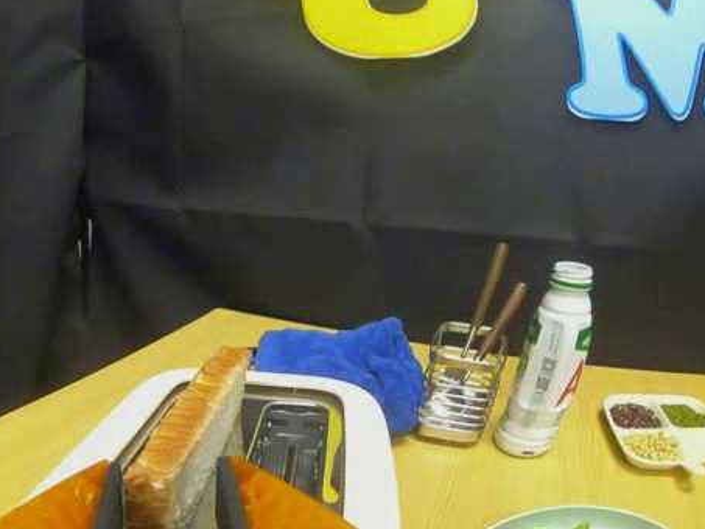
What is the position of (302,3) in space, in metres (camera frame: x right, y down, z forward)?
(-0.047, -0.491, 0.745)

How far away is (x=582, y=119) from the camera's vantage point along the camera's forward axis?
2.062 ft

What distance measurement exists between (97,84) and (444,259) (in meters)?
0.804

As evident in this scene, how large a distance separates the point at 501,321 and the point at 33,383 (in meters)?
0.882

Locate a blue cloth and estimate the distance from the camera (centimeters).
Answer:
(347, 360), 53.8 centimeters

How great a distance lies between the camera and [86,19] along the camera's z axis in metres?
0.875

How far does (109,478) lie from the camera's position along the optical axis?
0.110 metres

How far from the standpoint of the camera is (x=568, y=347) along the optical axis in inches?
16.87

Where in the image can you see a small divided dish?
[666,431]

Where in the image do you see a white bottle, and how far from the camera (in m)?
(547,381), 0.441 m

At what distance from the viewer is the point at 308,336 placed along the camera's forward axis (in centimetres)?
57.3

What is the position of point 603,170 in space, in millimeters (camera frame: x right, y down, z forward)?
(358, -139, 632)

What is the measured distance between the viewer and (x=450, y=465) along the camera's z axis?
0.450m

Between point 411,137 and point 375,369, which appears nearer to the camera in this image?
point 375,369

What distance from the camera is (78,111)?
886mm

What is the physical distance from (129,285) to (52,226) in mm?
221

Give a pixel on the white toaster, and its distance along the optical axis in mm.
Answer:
(364, 431), 204 mm

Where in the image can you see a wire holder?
[461,386]

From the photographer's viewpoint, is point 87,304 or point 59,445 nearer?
point 59,445

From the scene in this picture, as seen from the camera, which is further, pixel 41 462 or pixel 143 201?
pixel 143 201

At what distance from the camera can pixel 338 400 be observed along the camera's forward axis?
22.9 cm

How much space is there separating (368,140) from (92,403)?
564 millimetres
